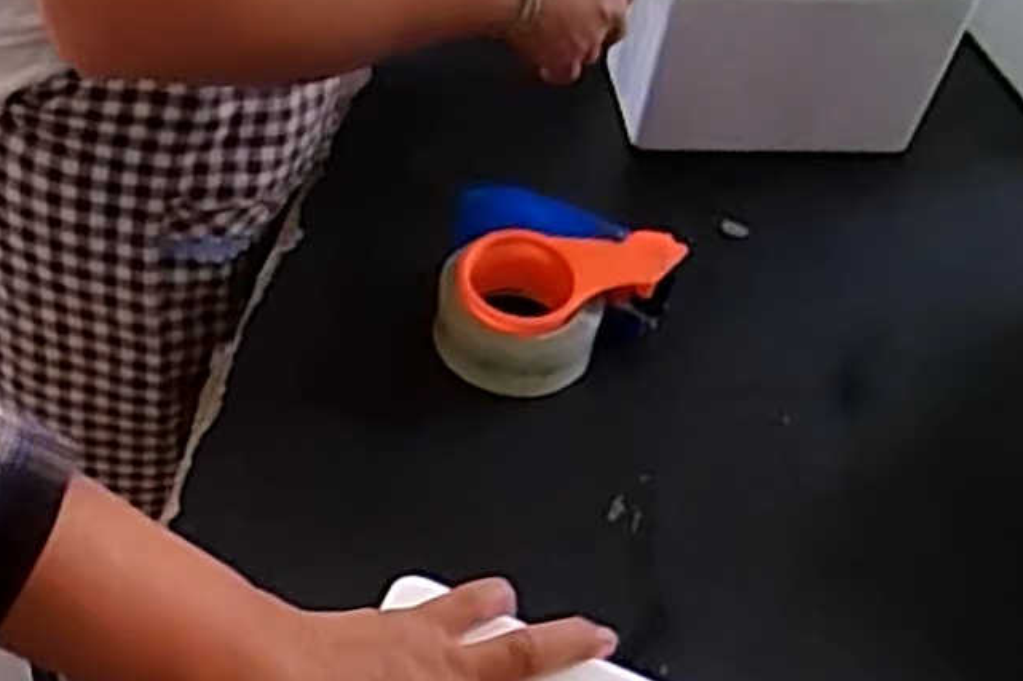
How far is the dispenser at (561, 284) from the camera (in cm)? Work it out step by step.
Endpoints: (463, 196), (683, 262)
True size ≈ 14.8 cm
Apparent size = sqrt((683 - 463)^2 + (262 - 196)^2) = 230 px
Focal length ≈ 1250 px
Depth = focal length * true size / apparent size = 1250 * 14.8 / 230 = 80.4 cm
